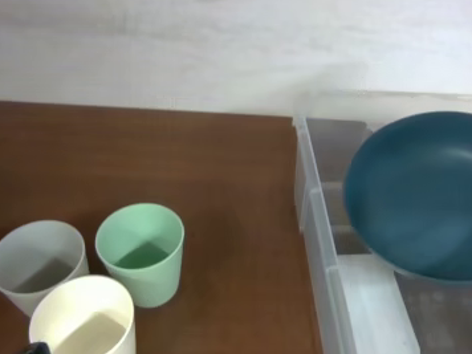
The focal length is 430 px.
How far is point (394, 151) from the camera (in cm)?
41.6
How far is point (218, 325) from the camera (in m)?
0.423
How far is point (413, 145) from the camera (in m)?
0.416
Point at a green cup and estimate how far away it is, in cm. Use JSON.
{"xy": [141, 231], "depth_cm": 42.3}
